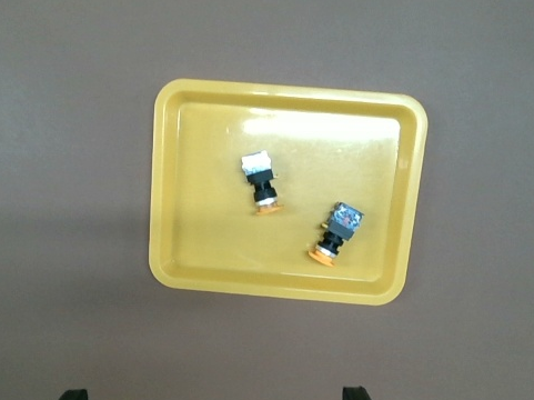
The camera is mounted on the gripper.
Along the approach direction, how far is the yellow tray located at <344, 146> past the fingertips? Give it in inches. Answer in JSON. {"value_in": 16}
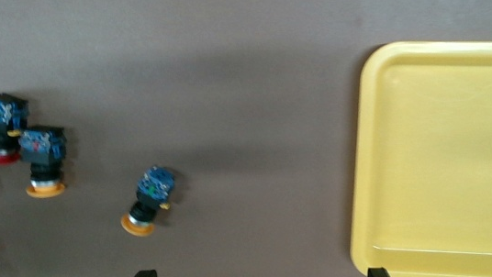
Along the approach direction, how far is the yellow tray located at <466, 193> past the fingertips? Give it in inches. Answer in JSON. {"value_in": 9}
